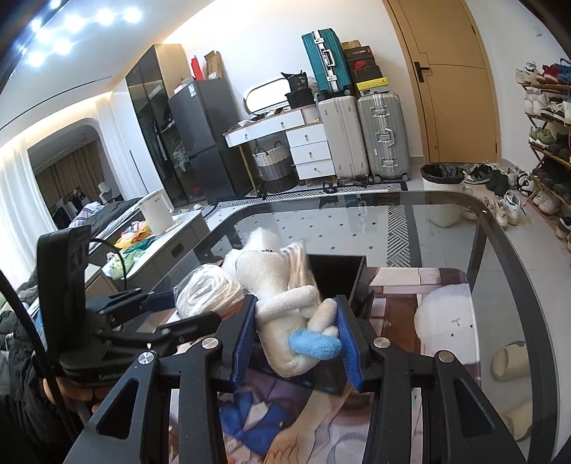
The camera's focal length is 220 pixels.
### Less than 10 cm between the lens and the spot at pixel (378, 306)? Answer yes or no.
No.

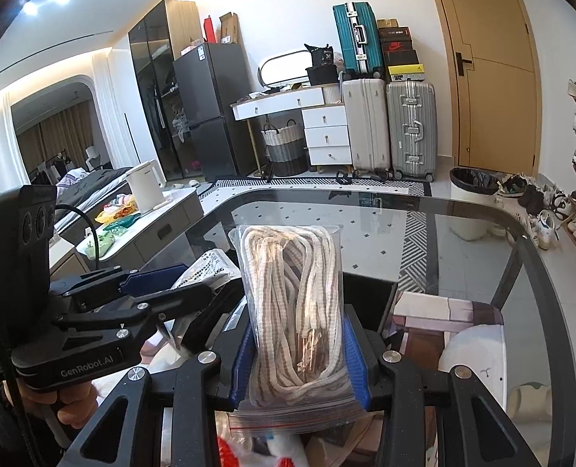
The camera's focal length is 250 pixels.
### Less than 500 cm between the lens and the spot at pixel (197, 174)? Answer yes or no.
Yes.

